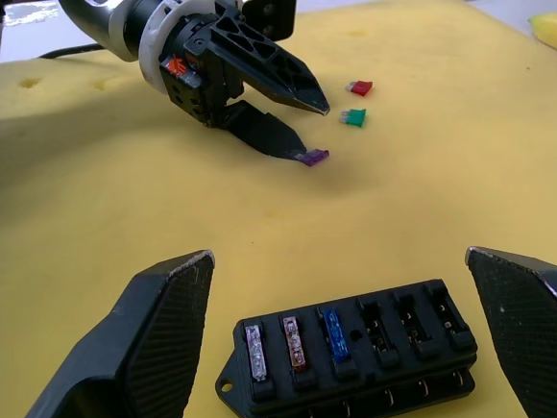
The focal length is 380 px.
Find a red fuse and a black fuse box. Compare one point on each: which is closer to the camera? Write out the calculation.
Red fuse: pixel (360, 86), depth ≈ 32.4 cm
Black fuse box: pixel (356, 356), depth ≈ 14.6 cm
Compare the depths: 14.6 < 32.4
Closer: black fuse box
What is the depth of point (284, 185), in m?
0.242
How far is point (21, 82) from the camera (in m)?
0.325
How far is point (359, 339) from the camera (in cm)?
15.2
